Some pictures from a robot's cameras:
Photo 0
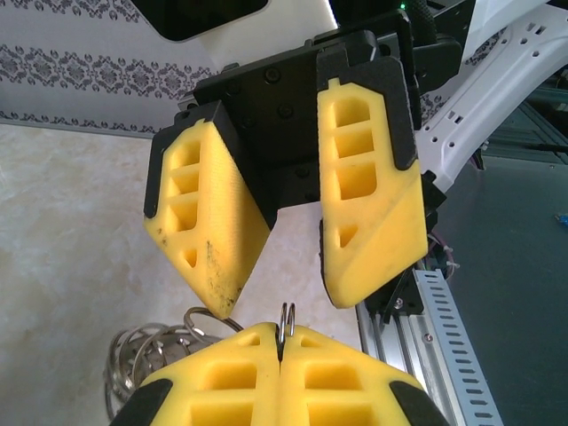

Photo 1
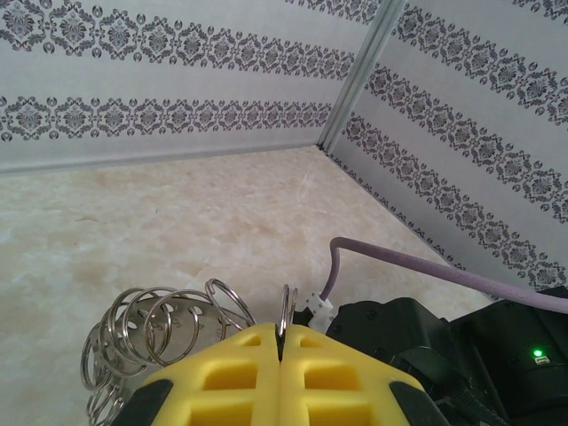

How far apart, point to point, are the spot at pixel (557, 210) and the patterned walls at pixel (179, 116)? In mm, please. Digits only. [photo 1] 731
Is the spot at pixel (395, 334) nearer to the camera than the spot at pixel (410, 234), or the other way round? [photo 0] spot at pixel (410, 234)
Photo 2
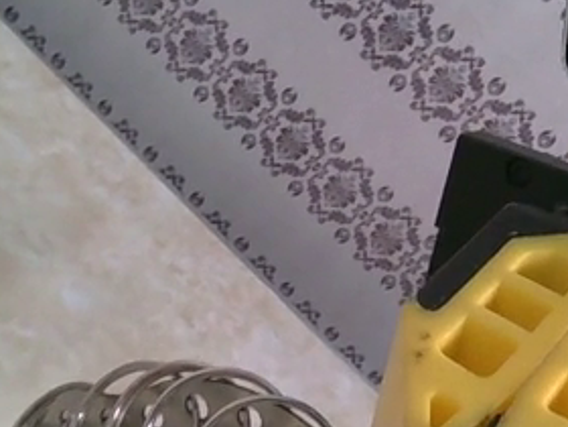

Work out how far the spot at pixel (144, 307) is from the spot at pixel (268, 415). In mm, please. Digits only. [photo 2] 433
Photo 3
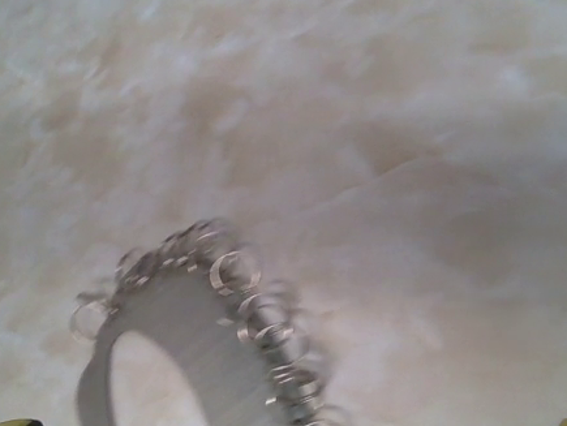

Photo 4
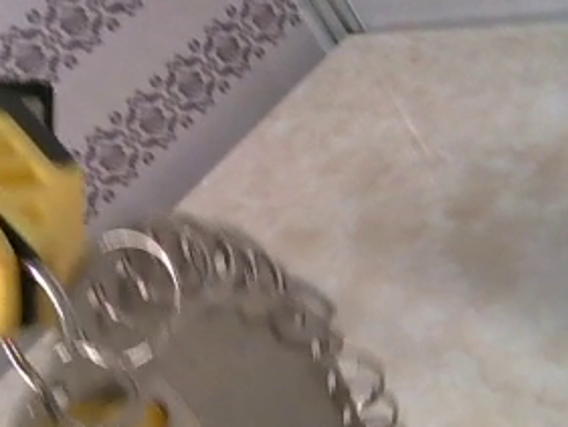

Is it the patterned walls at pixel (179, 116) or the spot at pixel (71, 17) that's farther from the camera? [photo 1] patterned walls at pixel (179, 116)
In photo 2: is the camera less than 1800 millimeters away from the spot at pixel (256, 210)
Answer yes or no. Yes.
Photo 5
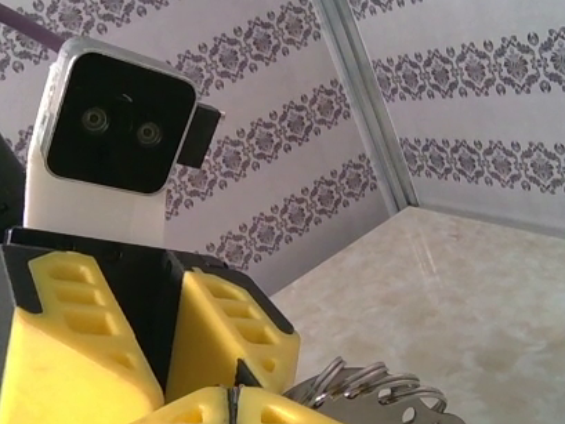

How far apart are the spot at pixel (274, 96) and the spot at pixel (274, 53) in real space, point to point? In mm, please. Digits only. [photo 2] 36
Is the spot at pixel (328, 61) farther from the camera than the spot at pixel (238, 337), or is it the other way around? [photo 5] spot at pixel (328, 61)
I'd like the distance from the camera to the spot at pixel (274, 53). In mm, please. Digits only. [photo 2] 704
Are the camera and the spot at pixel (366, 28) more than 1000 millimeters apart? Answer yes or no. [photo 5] No.
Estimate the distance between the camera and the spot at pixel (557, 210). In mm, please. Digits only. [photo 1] 643
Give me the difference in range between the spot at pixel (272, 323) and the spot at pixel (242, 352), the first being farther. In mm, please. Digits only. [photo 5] 23
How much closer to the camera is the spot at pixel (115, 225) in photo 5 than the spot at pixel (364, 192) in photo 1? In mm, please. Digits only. 651
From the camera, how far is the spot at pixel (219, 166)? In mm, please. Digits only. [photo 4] 837
